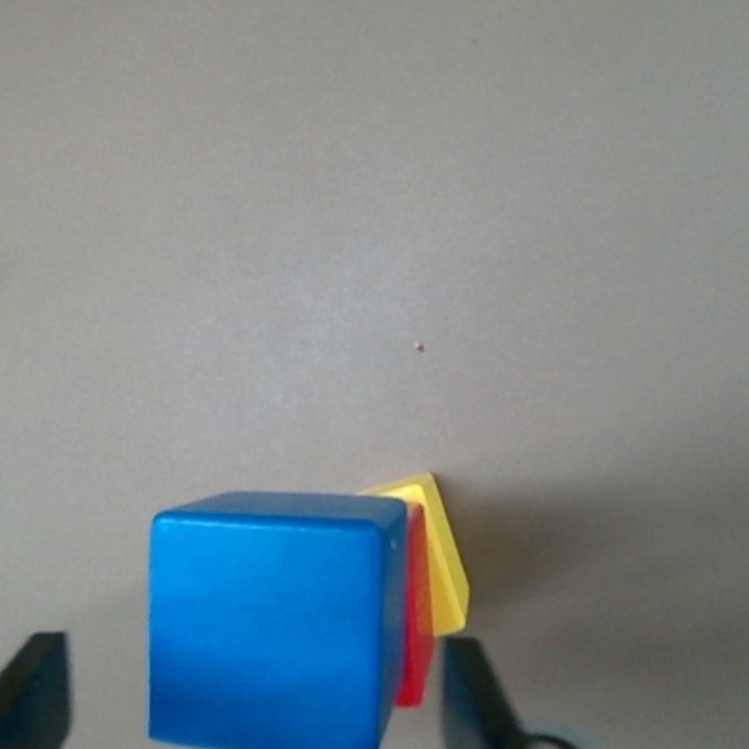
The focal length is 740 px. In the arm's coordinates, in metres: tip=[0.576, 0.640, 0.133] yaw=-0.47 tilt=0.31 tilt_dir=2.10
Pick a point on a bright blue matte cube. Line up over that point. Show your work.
Bright blue matte cube: at (274, 589)
Going straight down, the gripper lands at: (262, 665)
Offset right in the image ≈ 0.011 m
Offset up in the image ≈ 0.022 m
Image right, in the arm's axes = (cos(yaw), sin(yaw)) = (cos(-0.47), sin(-0.47)) = (0.892, -0.453)
Image up, in the arm's axes = (-sin(yaw), cos(yaw)) = (0.453, 0.892)
Move = offset right × image right + offset up × image up = 0.011 × (0.892, -0.453) + 0.022 × (0.453, 0.892) = (0.020, 0.015) m
Goal = tip + move = (0.576, 0.640) + (0.020, 0.015) = (0.596, 0.655) m
Length of the move = √(0.020² + 0.015²) = 0.025 m
Lined up before the move (within 0.02 m)? 0.025 ≥ 0.02, so no
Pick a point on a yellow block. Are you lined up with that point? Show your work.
Yellow block: at (449, 594)
Going straight down, the gripper lands at: (262, 665)
Offset right in the image ≈ 0.034 m
Offset up in the image ≈ -0.002 m
Image right, in the arm's axes = (cos(yaw), sin(yaw)) = (cos(-0.47), sin(-0.47)) = (0.892, -0.453)
Image up, in the arm's axes = (-sin(yaw), cos(yaw)) = (0.453, 0.892)
Move = offset right × image right + offset up × image up = 0.034 × (0.892, -0.453) + (-0.002) × (0.453, 0.892) = (0.029, -0.017) m
Goal = tip + move = (0.576, 0.640) + (0.029, -0.017) = (0.605, 0.623) m
Length of the move = √(0.029² + (-0.017)²) = 0.034 m
Lined up (within 0.02 m)? 0.034 ≥ 0.02, so no
